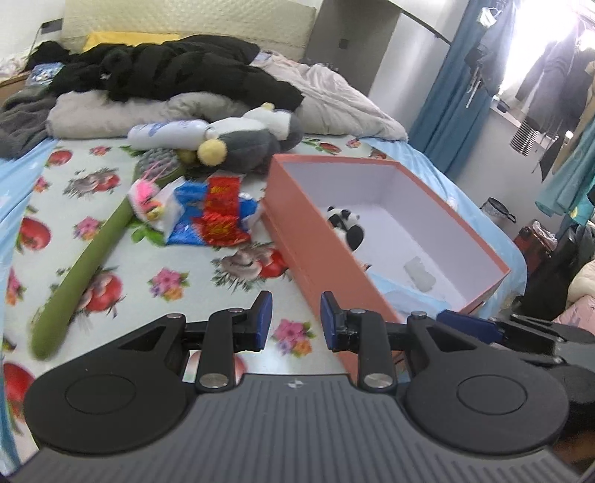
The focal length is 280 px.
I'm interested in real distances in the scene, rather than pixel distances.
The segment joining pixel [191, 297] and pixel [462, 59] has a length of 2.74 m.
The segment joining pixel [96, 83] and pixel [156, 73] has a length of 0.22 m.
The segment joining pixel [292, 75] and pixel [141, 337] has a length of 1.25 m.
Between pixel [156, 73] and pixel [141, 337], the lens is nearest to pixel [141, 337].
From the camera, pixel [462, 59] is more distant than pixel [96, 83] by 1.22 m.
